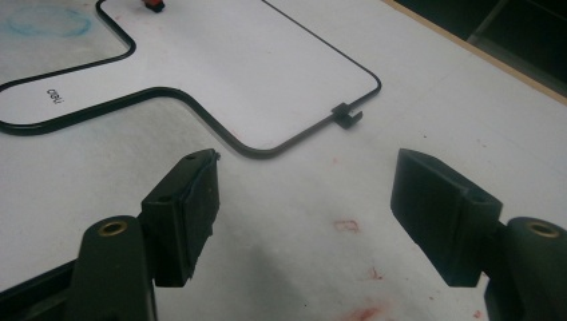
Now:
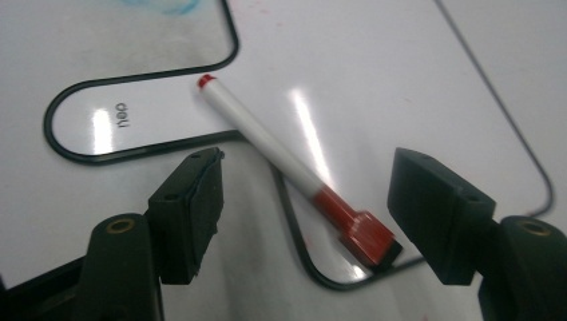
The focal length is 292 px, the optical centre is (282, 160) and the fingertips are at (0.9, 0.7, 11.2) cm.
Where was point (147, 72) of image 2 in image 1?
[65, 69]
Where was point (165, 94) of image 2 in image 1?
[87, 78]
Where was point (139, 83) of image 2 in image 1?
[62, 76]
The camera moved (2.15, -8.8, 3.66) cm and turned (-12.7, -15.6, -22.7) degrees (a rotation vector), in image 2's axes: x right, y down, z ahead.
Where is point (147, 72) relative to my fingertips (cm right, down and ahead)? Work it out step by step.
In image 1: (65, 69)
Lens distortion: small
With the camera's turn undone = (65, 69) rotated by (12.7, 15.6, 22.7) degrees = (211, -53)
Shift in y = -53 − 72 = -125 px
Pixels from centre = -53 − 160 = -213 px
Depth = (focal length × move down − pixels from centre × move ahead) ÷ shift = (292 × (-8.8) − (-213) × 3.66) ÷ (-125) = (-2569.6 − (-779.58)) ÷ (-125) = -1790.02 ÷ (-125) = 14.3 cm
Right of the camera = (x − centre x) × depth ÷ focal length = (147 − 282) × 14.3 ÷ 292 = -6.6 cm
Down from the camera = (y − centre y) × depth ÷ focal length = (72 − 160) × 14.3 ÷ 292 = -4.3 cm
From the fingertips = (right, down, depth) − fingertips = (-6.6, -4.3, 14.3) − (0.9, 0.7, 11.2) = (-7.5, -5.0, 3.1) cm
If I closed now, would that point be between the fingertips? no
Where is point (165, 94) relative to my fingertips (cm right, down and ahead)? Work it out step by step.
In image 1: (87, 78)
Lens distortion: small
With the camera's turn undone = (87, 78) rotated by (12.7, 15.6, 22.7) degrees = (227, -37)
Shift in y = -37 − 94 = -131 px
Pixels from centre = -37 − 160 = -197 px
Depth = (focal length × move down − pixels from centre × move ahead) ÷ shift = (292 × (-8.8) − (-197) × 3.66) ÷ (-131) = (-2569.6 − (-721.02)) ÷ (-131) = -1848.58 ÷ (-131) = 14.1 cm
Right of the camera = (x − centre x) × depth ÷ focal length = (165 − 282) × 14.1 ÷ 292 = -5.6 cm
Down from the camera = (y − centre y) × depth ÷ focal length = (94 − 160) × 14.1 ÷ 292 = -3.2 cm
From the fingertips = (right, down, depth) − fingertips = (-5.6, -3.2, 14.1) − (0.9, 0.7, 11.2) = (-6.5, -3.9, 2.9) cm
If I closed now, would that point be between the fingertips? no
